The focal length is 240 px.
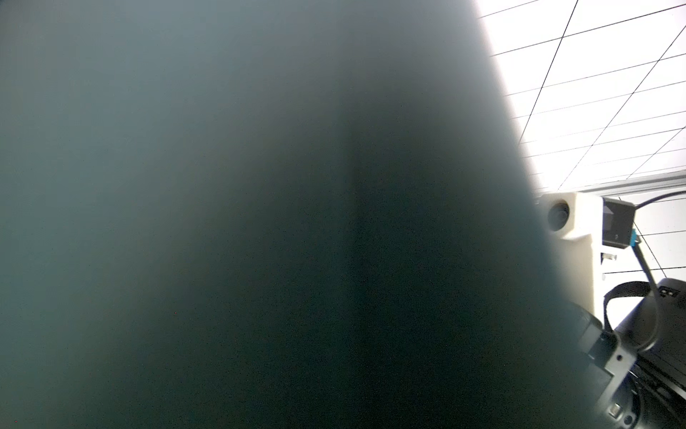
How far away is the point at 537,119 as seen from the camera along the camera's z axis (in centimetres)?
48.3

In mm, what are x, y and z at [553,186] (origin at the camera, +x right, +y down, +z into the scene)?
(577, -77, 691)

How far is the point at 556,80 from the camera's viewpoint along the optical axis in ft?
1.34

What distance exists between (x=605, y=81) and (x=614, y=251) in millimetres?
448

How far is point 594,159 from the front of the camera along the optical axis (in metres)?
0.59

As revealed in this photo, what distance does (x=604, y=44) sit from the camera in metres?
0.36

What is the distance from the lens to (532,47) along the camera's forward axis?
0.36m

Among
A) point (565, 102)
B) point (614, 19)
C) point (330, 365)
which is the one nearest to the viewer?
point (330, 365)

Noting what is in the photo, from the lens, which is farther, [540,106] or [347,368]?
[540,106]

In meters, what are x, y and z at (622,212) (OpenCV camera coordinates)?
(0.154, -0.001, 0.137)

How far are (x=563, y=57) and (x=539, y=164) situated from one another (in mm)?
290

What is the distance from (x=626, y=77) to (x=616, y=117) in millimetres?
102

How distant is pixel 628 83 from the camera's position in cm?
41.7

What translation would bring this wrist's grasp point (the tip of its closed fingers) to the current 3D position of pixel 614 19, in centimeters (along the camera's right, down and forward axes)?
(36.4, -30.5, 23.8)

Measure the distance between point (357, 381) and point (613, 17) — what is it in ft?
1.77

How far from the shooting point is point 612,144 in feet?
1.78

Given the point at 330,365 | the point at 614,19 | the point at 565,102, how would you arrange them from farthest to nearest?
the point at 565,102
the point at 614,19
the point at 330,365

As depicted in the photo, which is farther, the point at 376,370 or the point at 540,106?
the point at 540,106

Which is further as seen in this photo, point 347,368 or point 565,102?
point 565,102

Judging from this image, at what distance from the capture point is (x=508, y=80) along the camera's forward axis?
0.40 meters

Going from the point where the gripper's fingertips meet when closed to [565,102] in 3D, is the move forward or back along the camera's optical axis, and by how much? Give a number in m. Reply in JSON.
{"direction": "forward", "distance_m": 0.354}

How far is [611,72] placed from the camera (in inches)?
15.67

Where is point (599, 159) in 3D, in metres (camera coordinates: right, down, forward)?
(0.609, -0.128, 0.593)

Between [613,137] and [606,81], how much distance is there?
185 mm

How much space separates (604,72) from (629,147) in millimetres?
281

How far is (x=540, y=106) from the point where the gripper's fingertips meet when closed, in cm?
55.7
